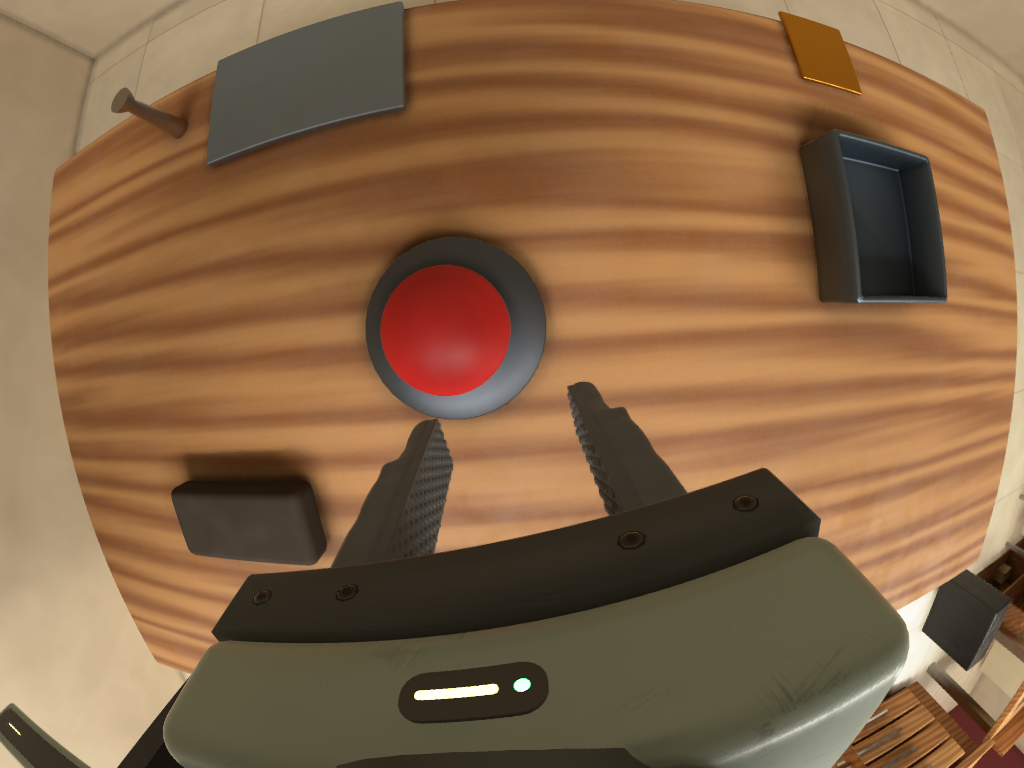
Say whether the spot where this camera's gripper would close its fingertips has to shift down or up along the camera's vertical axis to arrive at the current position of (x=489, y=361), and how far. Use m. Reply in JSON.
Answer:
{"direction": "up", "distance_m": 0.030}

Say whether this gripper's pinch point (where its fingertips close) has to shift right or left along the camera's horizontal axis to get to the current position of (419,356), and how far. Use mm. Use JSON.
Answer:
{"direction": "left", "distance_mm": 43}

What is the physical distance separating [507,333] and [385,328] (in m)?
0.063

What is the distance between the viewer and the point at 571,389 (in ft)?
0.569

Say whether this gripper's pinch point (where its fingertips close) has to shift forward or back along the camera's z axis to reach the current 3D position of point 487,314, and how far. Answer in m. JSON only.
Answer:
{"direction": "forward", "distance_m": 0.022}

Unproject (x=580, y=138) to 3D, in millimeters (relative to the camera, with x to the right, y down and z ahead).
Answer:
(44, -157, 242)

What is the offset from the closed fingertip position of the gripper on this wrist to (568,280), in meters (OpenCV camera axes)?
(0.036, -0.082, 0.072)

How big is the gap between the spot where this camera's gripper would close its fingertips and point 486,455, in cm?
9.5

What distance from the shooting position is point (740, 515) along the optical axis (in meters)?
0.061

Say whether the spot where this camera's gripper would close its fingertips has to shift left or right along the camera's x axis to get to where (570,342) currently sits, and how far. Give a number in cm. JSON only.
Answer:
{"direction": "right", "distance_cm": 3.8}

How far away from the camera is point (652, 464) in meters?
0.103

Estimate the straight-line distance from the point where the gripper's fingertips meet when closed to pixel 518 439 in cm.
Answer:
8.9

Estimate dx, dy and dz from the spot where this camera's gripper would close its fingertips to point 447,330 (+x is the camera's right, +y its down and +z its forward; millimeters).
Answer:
(-29, -44, 15)

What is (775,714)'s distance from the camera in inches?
1.16

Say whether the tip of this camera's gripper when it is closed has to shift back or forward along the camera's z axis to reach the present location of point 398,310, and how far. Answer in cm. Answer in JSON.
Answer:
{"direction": "forward", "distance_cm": 2.1}

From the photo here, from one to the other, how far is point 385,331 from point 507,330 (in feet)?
0.205

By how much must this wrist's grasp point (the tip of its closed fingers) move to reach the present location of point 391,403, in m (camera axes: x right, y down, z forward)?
(-0.076, -0.006, 0.085)

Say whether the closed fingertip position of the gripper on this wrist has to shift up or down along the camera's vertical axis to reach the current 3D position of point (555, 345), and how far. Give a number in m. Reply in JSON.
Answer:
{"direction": "up", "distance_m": 0.042}

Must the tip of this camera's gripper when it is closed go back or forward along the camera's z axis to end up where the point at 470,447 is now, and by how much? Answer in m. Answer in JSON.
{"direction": "forward", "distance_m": 0.089}

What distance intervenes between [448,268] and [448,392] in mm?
63
